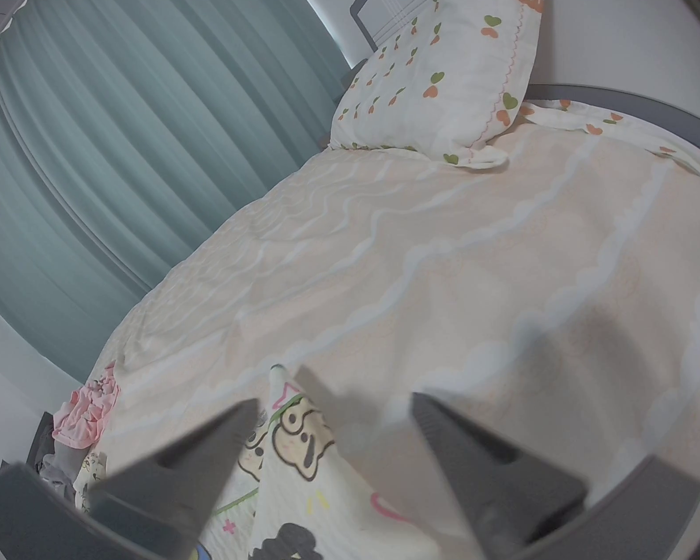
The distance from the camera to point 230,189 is 41.3 inches.
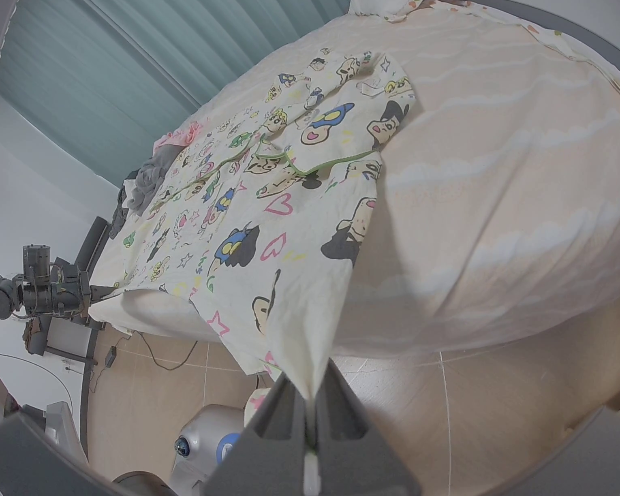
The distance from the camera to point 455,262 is 4.5 inches.
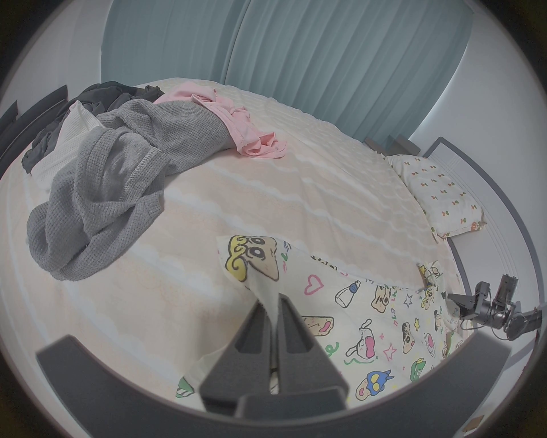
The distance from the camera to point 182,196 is 6.4 inches.
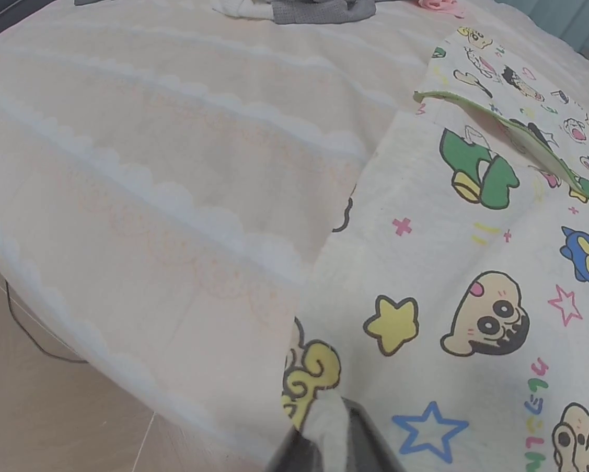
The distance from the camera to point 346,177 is 5.4 inches.
